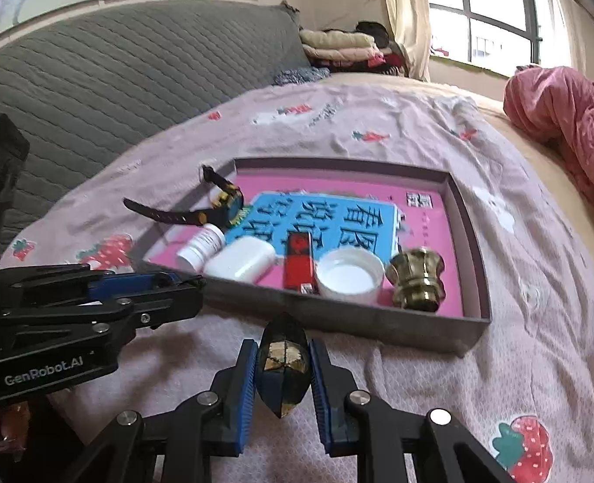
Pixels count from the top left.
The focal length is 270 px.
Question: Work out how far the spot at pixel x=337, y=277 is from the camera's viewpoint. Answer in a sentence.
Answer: The spot at pixel x=337, y=277 lies at roughly 0.20 m from the camera.

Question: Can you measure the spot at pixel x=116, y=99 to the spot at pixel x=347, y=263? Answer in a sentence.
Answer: The distance from the spot at pixel x=116, y=99 to the spot at pixel x=347, y=263 is 0.80 m.

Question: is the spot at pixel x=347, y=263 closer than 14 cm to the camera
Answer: No.

